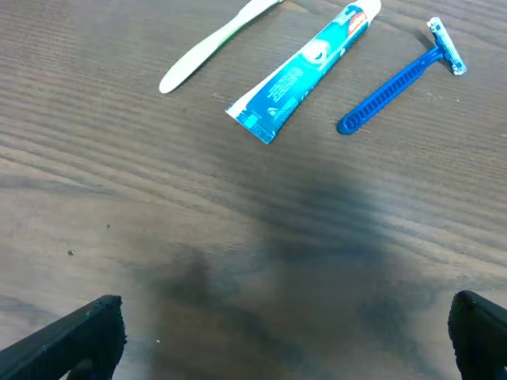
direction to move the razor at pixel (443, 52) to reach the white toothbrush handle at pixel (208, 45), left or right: left
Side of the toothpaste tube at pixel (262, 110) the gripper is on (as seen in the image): right
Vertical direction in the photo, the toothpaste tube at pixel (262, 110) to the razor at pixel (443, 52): up.
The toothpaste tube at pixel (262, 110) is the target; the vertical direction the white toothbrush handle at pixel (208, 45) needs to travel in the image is down.
